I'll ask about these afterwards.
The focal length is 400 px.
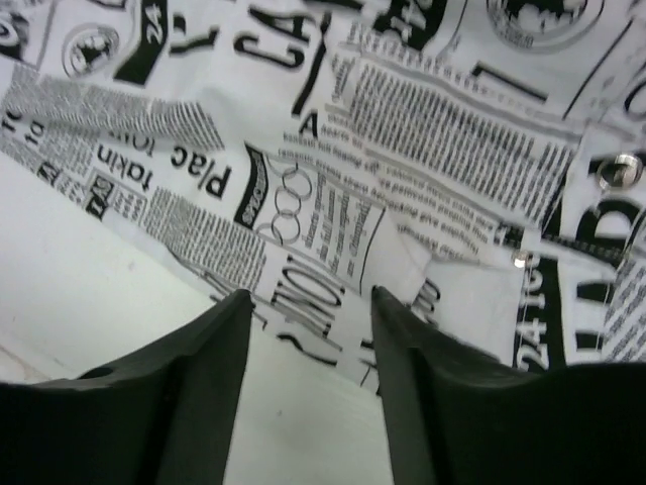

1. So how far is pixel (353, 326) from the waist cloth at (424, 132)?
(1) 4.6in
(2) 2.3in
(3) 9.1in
(1) 4.6in
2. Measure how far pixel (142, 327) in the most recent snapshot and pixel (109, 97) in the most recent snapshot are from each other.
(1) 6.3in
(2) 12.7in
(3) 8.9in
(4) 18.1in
(1) 6.3in
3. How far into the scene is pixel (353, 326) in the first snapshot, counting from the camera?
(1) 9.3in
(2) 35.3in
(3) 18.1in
(1) 9.3in
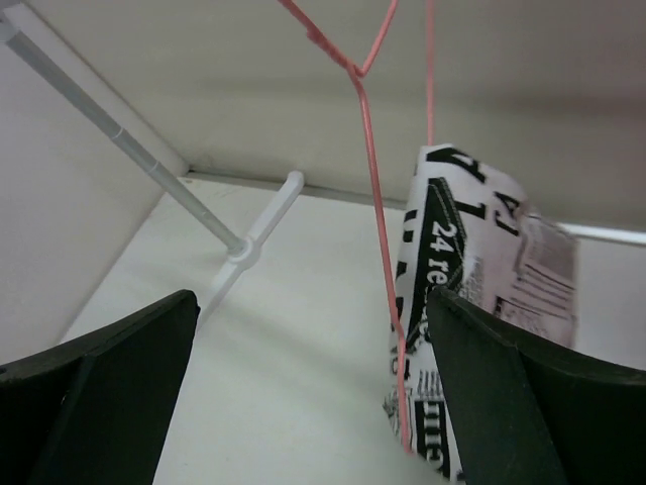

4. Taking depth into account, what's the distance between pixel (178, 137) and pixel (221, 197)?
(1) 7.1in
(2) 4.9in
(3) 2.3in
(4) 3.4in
(1) 7.1in
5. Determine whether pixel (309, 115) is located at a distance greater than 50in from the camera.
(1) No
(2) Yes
(1) No
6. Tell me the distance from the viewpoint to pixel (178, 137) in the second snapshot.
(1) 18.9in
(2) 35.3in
(2) 35.3in
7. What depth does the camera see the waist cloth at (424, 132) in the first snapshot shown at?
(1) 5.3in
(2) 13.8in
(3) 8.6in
(3) 8.6in
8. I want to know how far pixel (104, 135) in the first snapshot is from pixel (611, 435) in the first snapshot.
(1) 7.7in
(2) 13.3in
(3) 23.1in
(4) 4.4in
(2) 13.3in
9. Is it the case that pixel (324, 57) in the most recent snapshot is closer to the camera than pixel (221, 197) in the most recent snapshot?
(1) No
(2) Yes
(2) Yes
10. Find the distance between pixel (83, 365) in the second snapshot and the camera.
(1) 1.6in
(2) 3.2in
(2) 3.2in
